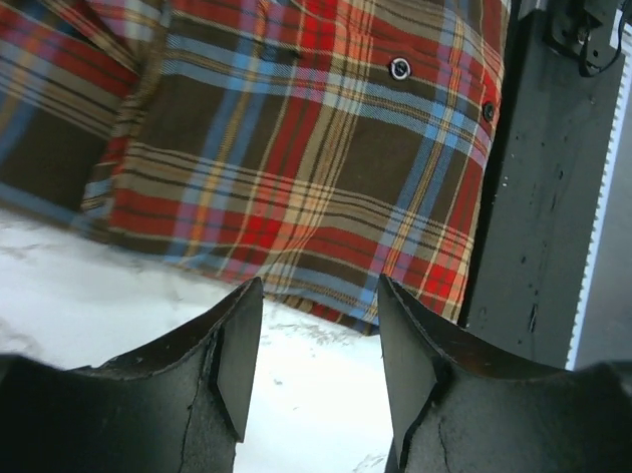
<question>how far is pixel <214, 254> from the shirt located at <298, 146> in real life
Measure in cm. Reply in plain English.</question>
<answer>Straight-line distance, the shirt located at <298, 146> to pixel <214, 254>: 7.2 cm.</answer>
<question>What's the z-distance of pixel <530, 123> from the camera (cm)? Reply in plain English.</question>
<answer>The estimated depth of pixel <530, 123> from the camera is 32.7 cm.</answer>
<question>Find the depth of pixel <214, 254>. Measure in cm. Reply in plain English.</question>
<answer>The depth at pixel <214, 254> is 20.2 cm.</answer>
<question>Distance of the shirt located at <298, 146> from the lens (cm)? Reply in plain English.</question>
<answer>The distance between the lens and the shirt located at <298, 146> is 21.1 cm.</answer>
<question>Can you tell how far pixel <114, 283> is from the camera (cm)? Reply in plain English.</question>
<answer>Pixel <114, 283> has a depth from the camera of 22.1 cm.</answer>
